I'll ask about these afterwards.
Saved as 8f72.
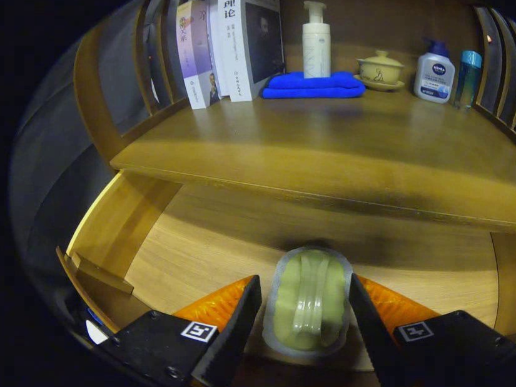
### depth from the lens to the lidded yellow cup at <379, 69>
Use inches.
~8.3 inches

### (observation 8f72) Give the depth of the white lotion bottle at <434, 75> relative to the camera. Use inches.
~6.5 inches

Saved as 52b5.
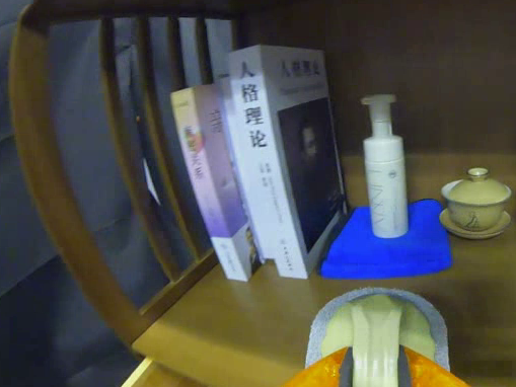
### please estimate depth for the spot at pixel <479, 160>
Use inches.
~13.8 inches

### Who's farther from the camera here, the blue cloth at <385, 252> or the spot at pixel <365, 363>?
the blue cloth at <385, 252>

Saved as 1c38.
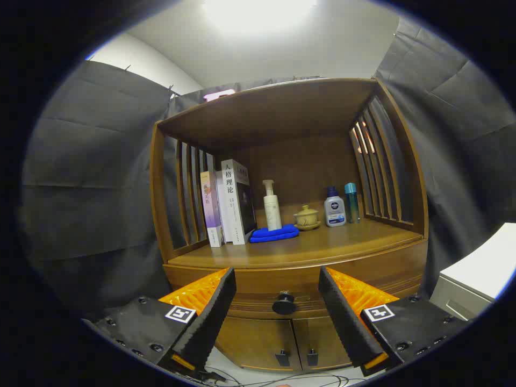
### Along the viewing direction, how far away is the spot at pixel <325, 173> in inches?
~23.4 inches

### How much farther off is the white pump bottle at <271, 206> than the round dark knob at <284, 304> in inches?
~12.8 inches

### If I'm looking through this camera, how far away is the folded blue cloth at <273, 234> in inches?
~18.1 inches

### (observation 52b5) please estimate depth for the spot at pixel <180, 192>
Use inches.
~15.4 inches

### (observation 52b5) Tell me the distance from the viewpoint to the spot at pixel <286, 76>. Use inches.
~12.5 inches

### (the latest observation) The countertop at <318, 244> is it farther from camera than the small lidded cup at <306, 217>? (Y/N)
N

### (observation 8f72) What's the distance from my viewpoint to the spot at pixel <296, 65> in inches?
~12.9 inches

